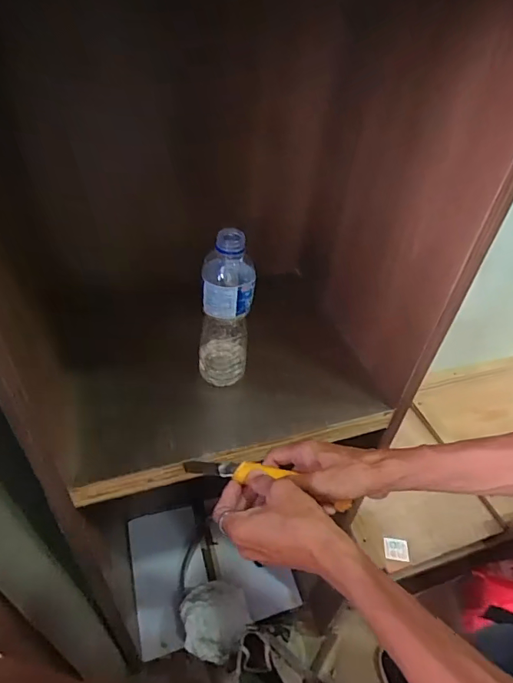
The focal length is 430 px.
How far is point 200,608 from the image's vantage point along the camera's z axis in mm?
1012

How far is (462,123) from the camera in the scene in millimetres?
371

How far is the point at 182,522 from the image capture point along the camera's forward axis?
1.17 m

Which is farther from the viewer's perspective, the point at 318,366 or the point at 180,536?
the point at 180,536

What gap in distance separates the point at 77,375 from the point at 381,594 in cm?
51.4

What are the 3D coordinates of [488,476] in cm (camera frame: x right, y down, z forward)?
(20.2, 11.8, 37.4)

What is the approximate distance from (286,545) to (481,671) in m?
0.15

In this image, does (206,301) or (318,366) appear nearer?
(206,301)

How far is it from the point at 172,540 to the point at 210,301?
89.7 centimetres

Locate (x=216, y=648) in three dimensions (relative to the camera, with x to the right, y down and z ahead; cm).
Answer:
(-8.7, 67.8, 94.7)

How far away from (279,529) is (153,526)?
2.941 feet

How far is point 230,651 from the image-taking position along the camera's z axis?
3.120ft

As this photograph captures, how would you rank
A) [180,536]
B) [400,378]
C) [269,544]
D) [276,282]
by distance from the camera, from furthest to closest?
1. [180,536]
2. [276,282]
3. [400,378]
4. [269,544]

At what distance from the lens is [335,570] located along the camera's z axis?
334 mm

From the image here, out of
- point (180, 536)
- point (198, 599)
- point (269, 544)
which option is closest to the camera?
point (269, 544)

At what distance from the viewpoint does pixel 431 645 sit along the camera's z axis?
0.29 m

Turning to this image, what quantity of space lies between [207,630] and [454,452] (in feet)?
2.82

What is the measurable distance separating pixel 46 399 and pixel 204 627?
688 mm

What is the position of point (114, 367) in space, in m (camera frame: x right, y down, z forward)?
(-0.222, 0.040, 0.671)

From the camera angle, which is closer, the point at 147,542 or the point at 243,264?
the point at 243,264

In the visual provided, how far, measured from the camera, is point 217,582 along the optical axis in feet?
3.52

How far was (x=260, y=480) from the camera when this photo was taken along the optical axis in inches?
16.77

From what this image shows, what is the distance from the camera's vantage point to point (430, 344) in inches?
18.90
